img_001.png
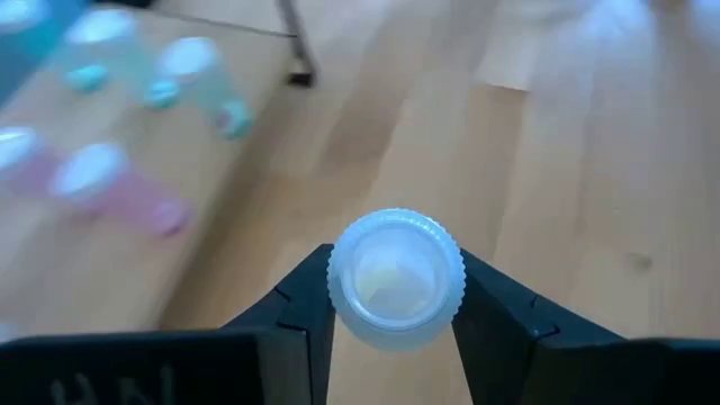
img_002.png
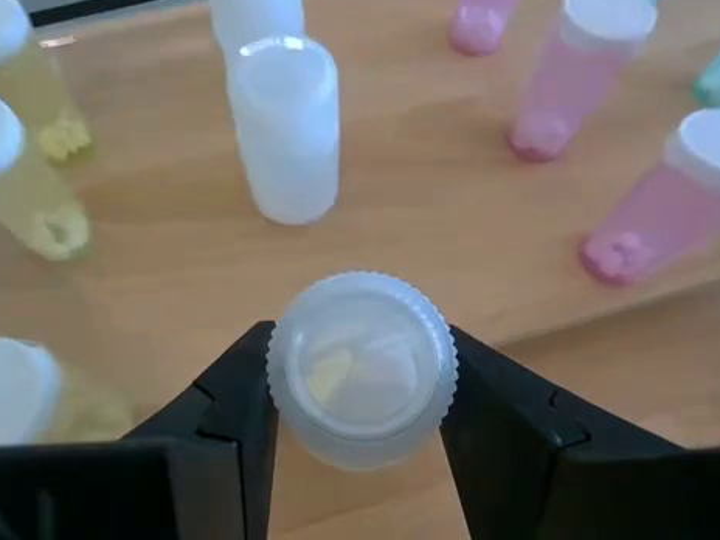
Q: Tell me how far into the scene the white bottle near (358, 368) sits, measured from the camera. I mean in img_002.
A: Roughly 87mm
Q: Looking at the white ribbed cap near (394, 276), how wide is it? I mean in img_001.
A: Roughly 33mm
